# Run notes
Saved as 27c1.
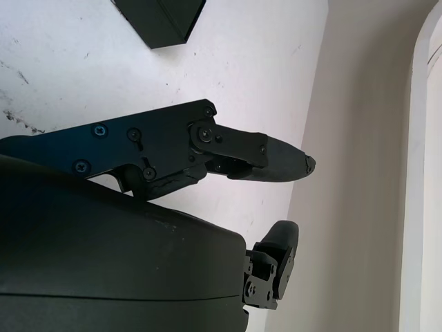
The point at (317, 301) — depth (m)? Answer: 0.603
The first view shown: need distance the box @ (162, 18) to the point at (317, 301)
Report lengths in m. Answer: 0.632
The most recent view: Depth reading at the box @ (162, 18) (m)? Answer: 0.181
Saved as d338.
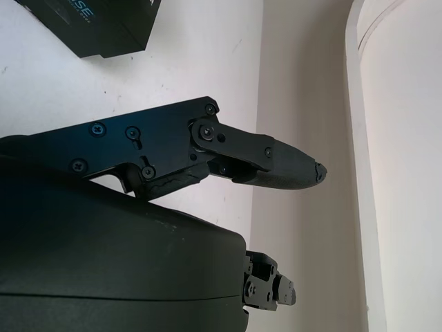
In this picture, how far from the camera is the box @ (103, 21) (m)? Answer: 0.168
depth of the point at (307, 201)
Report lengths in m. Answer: 0.678
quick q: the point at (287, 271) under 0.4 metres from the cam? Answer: No.
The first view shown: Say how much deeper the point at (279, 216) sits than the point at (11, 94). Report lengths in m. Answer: 0.454
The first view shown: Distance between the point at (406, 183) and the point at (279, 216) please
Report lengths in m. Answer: 0.269
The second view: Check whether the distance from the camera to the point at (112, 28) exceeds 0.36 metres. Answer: No.
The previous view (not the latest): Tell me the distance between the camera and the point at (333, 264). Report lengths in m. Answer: 0.617
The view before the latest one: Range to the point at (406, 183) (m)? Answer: 0.556
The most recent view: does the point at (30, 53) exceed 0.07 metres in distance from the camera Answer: Yes.
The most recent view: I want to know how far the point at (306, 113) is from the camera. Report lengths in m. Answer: 0.768
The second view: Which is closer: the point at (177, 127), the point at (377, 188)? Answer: point at (177, 127)
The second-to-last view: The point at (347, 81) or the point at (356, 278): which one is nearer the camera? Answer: point at (356, 278)
